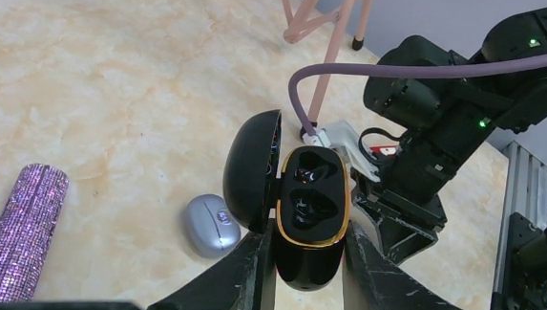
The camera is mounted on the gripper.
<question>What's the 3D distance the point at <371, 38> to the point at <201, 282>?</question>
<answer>roughly 79.7 centimeters</answer>
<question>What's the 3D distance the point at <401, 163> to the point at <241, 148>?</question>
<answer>roughly 28.7 centimeters</answer>
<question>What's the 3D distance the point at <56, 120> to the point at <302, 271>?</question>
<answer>roughly 37.8 centimeters</answer>
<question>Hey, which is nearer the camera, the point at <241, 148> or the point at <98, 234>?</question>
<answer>the point at <241, 148></answer>
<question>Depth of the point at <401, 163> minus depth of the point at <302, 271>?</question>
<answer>roughly 26.1 centimeters</answer>
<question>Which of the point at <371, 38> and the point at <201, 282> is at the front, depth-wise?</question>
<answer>the point at <201, 282></answer>
